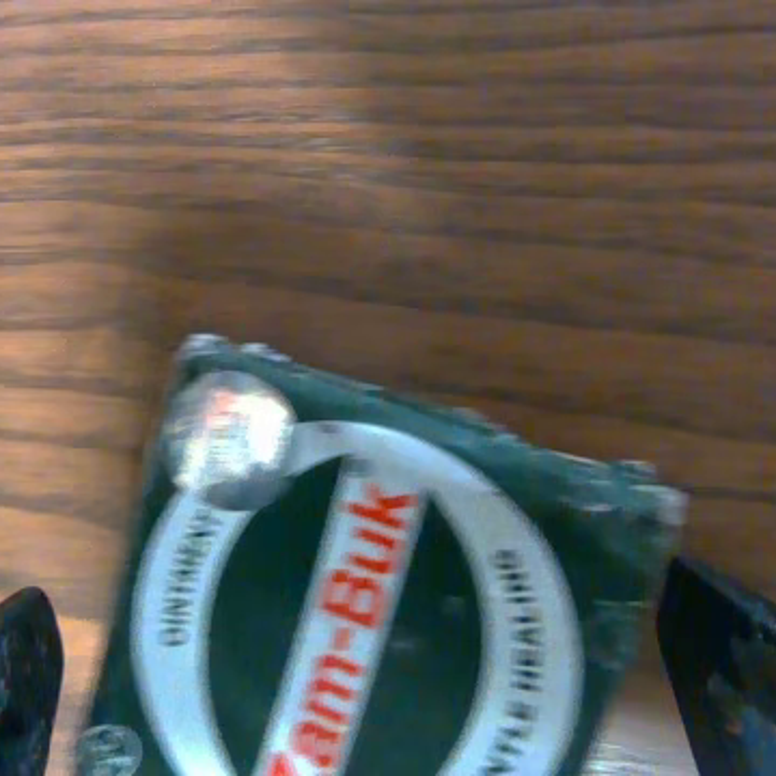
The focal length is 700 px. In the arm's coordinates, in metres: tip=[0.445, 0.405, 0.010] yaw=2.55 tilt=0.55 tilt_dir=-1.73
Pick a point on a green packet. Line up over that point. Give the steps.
Green packet: at (395, 570)
Going straight down, the gripper lands at: (341, 641)
Gap right in the picture ≈ 0.009 m
Gap up in the picture ≈ 0.012 m
Picture right, in the arm's axes = (cos(yaw), sin(yaw)) = (cos(2.55), sin(2.55)) = (-0.830, 0.558)
Picture up, in the arm's axes = (-sin(yaw), cos(yaw)) = (-0.558, -0.830)
Move = gap right × picture right + gap up × picture up = 0.009 × (-0.830, 0.558) + 0.012 × (-0.558, -0.830) = (-0.014, -0.005) m
New position = tip + move = (0.445, 0.405) + (-0.014, -0.005) = (0.431, 0.400) m
Distance to move = √((-0.014)² + (-0.005)²) = 0.015 m
Lined up already (within 0.02 m)? 0.015 < 0.02, so yes
